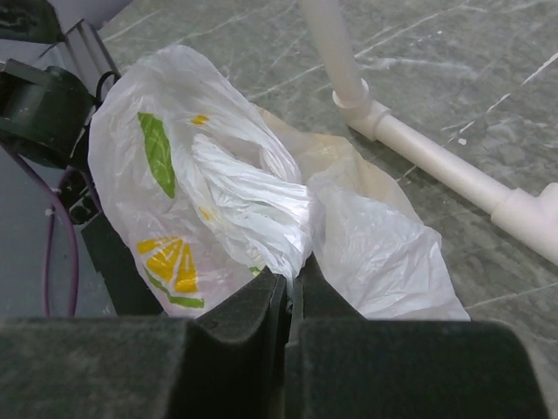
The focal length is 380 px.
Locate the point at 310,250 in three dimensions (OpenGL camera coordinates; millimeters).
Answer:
(10, -13, -119)

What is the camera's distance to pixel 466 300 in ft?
0.957

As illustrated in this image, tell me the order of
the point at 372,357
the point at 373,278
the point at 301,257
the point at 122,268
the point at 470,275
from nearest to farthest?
the point at 372,357 < the point at 301,257 < the point at 373,278 < the point at 470,275 < the point at 122,268

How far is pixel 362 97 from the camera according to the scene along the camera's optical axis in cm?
33.0

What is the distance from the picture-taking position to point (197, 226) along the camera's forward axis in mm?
248

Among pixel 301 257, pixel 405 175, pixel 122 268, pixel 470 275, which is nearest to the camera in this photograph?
pixel 301 257

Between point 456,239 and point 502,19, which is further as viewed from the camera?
point 502,19

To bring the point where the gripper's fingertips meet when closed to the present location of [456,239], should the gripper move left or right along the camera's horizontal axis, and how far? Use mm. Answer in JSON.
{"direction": "right", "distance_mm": 144}

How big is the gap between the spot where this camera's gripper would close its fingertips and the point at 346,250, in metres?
0.029

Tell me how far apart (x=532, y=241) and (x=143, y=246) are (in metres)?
0.279

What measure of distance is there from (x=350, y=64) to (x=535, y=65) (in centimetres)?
18.2

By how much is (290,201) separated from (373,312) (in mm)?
75

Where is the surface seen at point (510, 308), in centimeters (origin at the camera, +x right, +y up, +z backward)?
(17.9, -7.7, -27.8)

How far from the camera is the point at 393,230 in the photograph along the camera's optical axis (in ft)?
0.556

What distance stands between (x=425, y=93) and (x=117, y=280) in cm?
38.2

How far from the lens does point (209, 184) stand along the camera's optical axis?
0.160 m

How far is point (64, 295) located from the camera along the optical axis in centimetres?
45.6

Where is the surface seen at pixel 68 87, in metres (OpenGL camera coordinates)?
(-0.201, 0.116, -0.377)

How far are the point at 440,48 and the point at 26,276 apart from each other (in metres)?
0.549

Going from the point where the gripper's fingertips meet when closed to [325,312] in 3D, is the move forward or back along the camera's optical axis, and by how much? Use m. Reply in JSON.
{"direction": "back", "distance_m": 0.067}

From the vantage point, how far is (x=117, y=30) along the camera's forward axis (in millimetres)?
593

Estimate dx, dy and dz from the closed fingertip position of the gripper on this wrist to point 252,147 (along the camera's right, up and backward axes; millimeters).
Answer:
(-19, 47, -28)

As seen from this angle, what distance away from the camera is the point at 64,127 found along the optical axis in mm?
375

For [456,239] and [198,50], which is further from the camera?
[198,50]

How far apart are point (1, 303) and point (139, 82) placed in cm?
40.8

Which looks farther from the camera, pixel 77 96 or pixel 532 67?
pixel 77 96

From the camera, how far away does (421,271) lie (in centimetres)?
16.6
